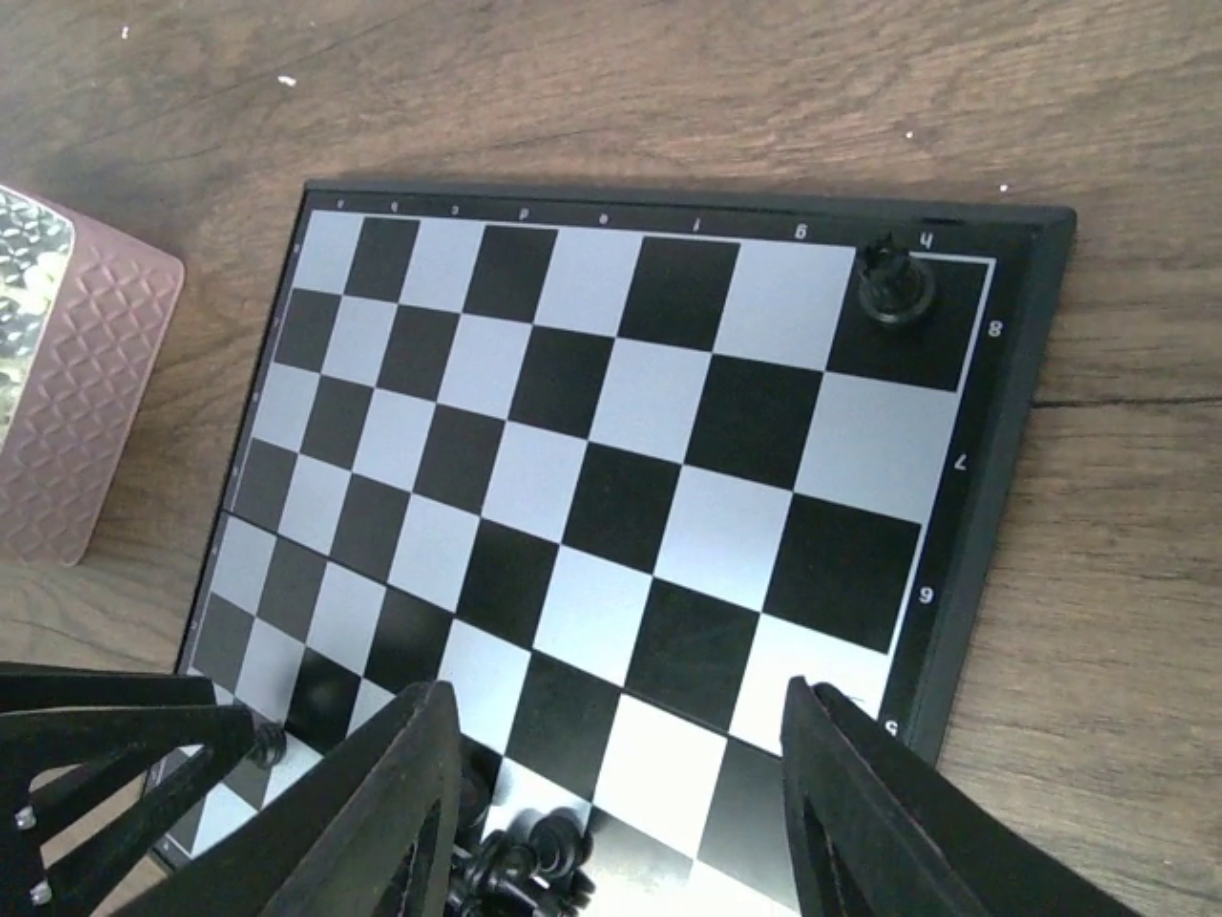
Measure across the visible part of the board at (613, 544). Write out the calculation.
Real size ≈ 18.2 cm
Edge pixels: (581, 822), (655, 192)
Size in pixels = √((655 - 581)² + (822 - 192)²) = 634 px
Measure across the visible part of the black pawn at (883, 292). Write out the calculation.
Real size ≈ 1.6 cm
Edge pixels: (865, 311), (916, 260)
Size in pixels = √((916 - 865)² + (311 - 260)²) = 72 px
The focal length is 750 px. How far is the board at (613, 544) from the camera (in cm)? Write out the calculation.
Depth = focal length · real size / size in pixels = 750 · 18.2 / 634 = 21.5 cm
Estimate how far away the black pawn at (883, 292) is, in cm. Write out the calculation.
Depth = focal length · real size / size in pixels = 750 · 1.6 / 72 = 16.7 cm
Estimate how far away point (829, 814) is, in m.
0.078
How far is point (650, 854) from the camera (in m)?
0.193
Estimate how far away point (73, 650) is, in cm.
37.6
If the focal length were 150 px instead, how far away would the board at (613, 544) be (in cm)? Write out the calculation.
Depth = focal length · real size / size in pixels = 150 · 18.2 / 634 = 4.3 cm
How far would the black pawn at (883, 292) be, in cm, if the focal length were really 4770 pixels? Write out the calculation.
Depth = focal length · real size / size in pixels = 4770 · 1.6 / 72 = 106.0 cm
